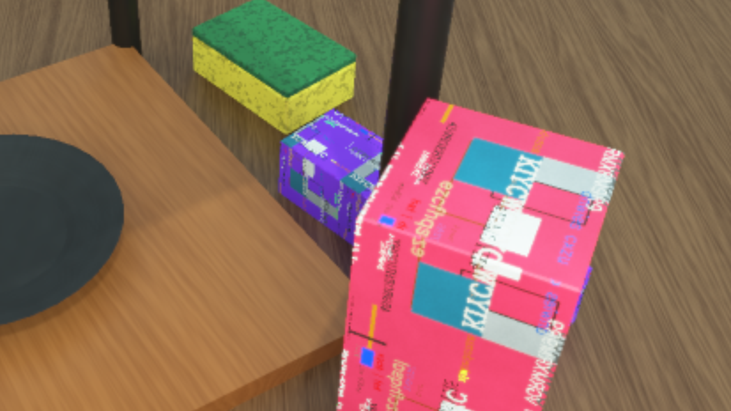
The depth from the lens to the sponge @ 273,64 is 25.6 in.
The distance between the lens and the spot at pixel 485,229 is 12.8 in.
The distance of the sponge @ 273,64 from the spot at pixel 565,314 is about 14.8 in.
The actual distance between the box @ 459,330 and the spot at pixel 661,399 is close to 8.9 in.
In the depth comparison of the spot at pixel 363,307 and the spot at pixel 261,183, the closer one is the spot at pixel 363,307.
